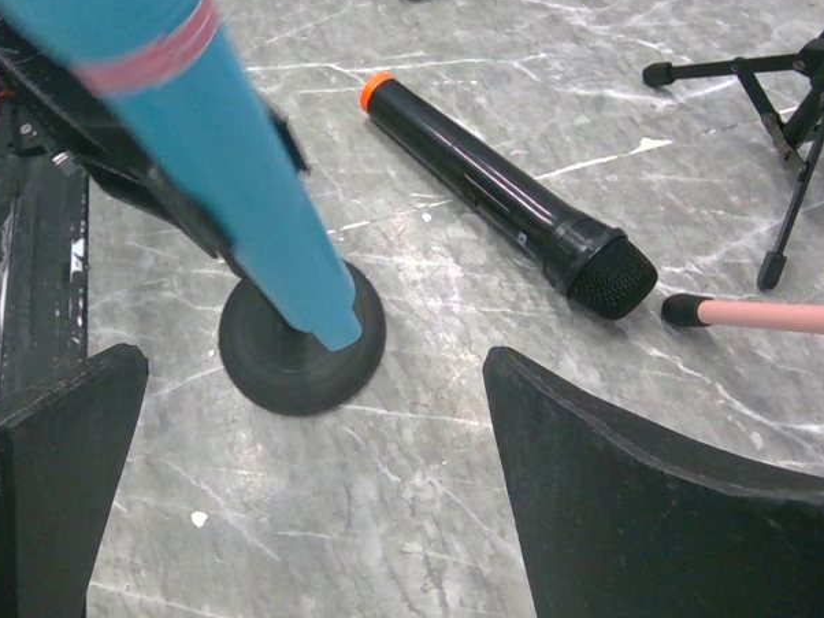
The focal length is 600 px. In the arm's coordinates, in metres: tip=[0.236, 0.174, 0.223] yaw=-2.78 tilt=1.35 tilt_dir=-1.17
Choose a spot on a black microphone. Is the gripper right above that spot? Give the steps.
Black microphone: pixel (593, 265)
Where the gripper would land: (392, 492)
Offset right in the picture ≈ 0.121 m
Offset up in the picture ≈ 0.111 m
Picture right, in the arm's axes = (cos(yaw), sin(yaw)) = (cos(-2.78), sin(-2.78)) = (-0.935, -0.354)
Picture up, in the arm's axes = (-sin(yaw), cos(yaw)) = (0.354, -0.935)
Move = offset right · picture right + offset up · picture up = 0.121 · (-0.935, -0.354) + 0.111 · (0.354, -0.935) = (-0.074, -0.147) m
Target = tip + move = (0.236, 0.174) + (-0.074, -0.147) = (0.162, 0.027) m
Length of the move = √((-0.074)² + (-0.147)²) = 0.165 m
Lined up (within 0.02 m)? 0.165 ≥ 0.02, so no
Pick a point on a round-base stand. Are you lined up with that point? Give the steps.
Round-base stand: pixel (294, 377)
Where the gripper would land: (392, 492)
Offset right in the picture ≈ -0.056 m
Offset up in the picture ≈ 0.067 m
Picture right, in the arm's axes = (cos(yaw), sin(yaw)) = (cos(-2.78), sin(-2.78)) = (-0.935, -0.354)
Picture up, in the arm's axes = (-sin(yaw), cos(yaw)) = (0.354, -0.935)
Move = offset right · picture right + offset up · picture up = -0.056 · (-0.935, -0.354) + 0.067 · (0.354, -0.935) = (0.076, -0.043) m
Target = tip + move = (0.236, 0.174) + (0.076, -0.043) = (0.312, 0.131) m
Length of the move = √(0.076² + (-0.043)²) = 0.087 m
Lined up (within 0.02 m)? 0.087 ≥ 0.02, so no
